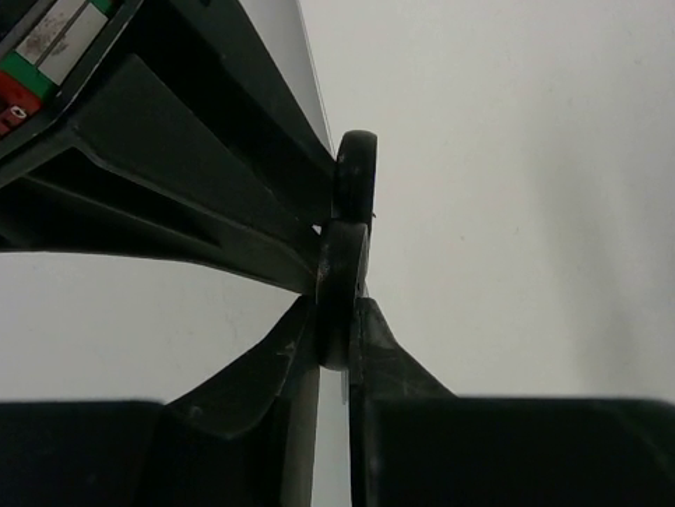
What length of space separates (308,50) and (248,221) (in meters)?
0.58

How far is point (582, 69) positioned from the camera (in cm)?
26.1

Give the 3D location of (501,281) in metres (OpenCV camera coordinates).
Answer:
(0.106, 0.018, 0.349)

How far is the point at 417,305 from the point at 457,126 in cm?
16.1

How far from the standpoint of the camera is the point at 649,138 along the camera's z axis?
23.4 centimetres

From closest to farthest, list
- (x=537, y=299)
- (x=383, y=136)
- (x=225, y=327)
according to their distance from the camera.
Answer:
(x=537, y=299) → (x=383, y=136) → (x=225, y=327)

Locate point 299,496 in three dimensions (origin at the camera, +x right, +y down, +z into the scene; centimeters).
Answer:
(-0.6, 4.2, 9.5)

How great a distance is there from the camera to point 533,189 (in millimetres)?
307

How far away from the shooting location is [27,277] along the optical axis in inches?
21.01

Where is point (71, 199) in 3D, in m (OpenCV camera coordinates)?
(-0.062, -0.013, 0.130)

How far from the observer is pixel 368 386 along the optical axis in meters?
0.09

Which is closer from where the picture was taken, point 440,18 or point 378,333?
point 378,333

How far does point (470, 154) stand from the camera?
35.5cm

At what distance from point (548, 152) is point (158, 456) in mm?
291

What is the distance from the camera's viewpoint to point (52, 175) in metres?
0.11

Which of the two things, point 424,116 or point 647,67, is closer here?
point 647,67

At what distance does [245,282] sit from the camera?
1.945 ft

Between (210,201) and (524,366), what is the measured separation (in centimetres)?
28.6

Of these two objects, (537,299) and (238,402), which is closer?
(238,402)

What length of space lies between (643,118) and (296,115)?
178 millimetres

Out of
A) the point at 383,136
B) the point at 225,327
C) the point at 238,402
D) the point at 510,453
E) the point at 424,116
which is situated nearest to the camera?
the point at 510,453

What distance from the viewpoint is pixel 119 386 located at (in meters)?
0.54

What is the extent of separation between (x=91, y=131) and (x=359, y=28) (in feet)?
1.37
